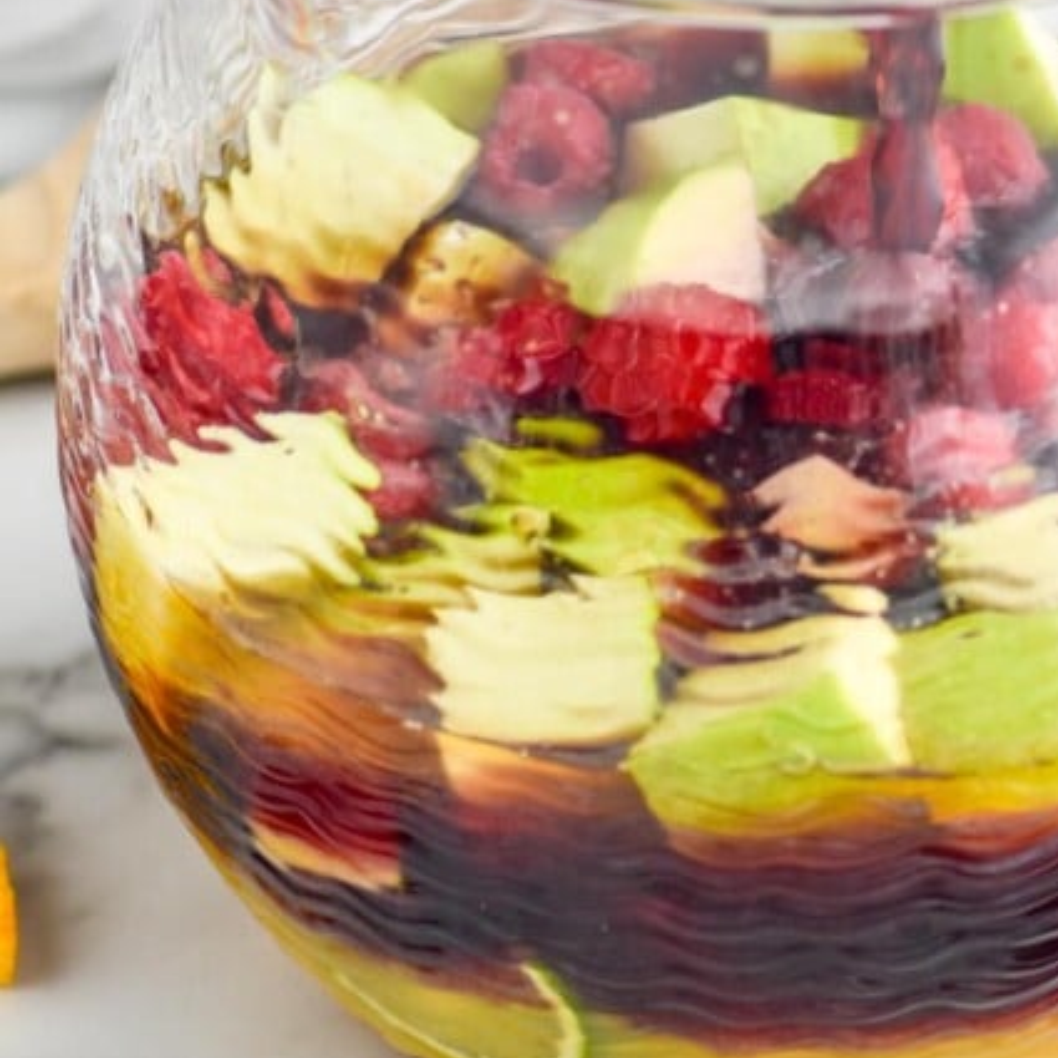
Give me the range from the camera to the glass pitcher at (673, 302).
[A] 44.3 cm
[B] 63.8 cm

B

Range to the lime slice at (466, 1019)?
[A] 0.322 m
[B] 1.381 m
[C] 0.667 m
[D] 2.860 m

C

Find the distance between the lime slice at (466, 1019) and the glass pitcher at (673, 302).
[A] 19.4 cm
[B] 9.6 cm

B

